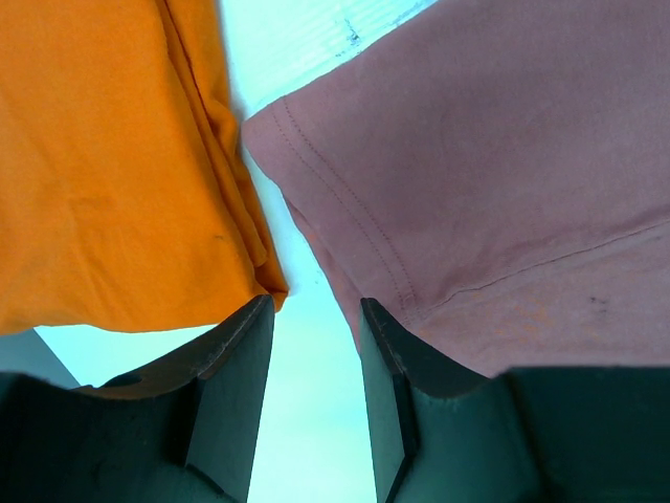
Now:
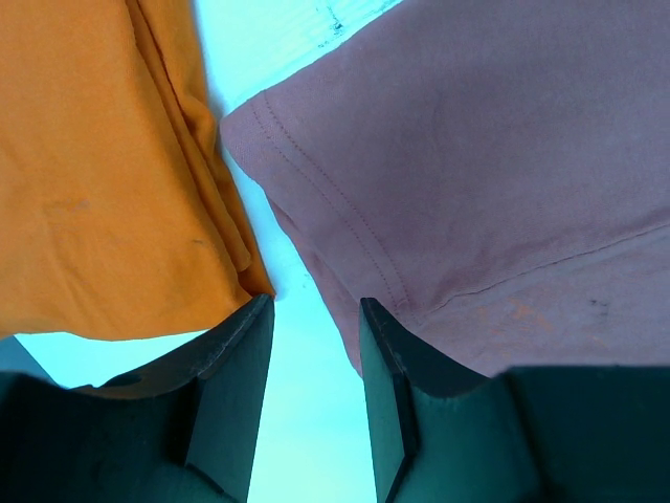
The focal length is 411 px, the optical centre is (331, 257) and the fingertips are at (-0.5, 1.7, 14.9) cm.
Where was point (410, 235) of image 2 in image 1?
[416, 233]
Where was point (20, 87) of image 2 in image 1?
[56, 91]
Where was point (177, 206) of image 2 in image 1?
[200, 204]
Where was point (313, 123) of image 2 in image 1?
[329, 127]
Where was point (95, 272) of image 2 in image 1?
[118, 266]
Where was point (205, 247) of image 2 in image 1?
[225, 243]
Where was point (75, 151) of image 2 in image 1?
[105, 151]
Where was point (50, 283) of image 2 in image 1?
[75, 276]
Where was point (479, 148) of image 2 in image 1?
[483, 152]
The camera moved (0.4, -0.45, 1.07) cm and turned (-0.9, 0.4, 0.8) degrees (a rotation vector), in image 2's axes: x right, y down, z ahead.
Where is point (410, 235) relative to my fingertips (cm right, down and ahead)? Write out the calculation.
Match in image 1: (416, 233)
Lens distortion: small, but the parallax is too slight for a reliable depth
Depth by eye ≈ 17.3 cm
Right of the camera = (x - centre x) * depth / focal length = (410 - 331) * 17.3 / 411 = 3.3 cm
Down from the camera = (y - centre y) * depth / focal length = (235 - 257) * 17.3 / 411 = -0.9 cm
Offset = (right, down, depth) - fingertips = (3.3, -0.9, 17.3) - (-0.5, 1.7, 14.9) = (3.8, -2.6, 2.4) cm
Between the fingers? no
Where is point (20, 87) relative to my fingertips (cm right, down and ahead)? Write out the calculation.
Match in image 1: (56, 91)
Lens distortion: small
Corrected for the turn = (56, 91) rotated by (0.9, -0.4, -0.8) degrees = (48, 87)
Parallax in x = 48 - 20 = 28 px
Pixels from centre = 48 - 331 = -283 px
Depth = (focal length * move right - pixels from centre * move ahead) / parallax = (411 * 0.4 - (-283) * 1.07) / 28 = (164.4 - (-302.81)) / 28 = 467.21 / 28 = 16.7 cm
Right of the camera ≈ -12.8 cm
Down from the camera ≈ -7.0 cm
Offset = (right, down, depth) - fingertips = (-12.8, -7.0, 16.7) - (-0.5, 1.7, 14.9) = (-12.3, -8.7, 1.8) cm
Between the fingers? no
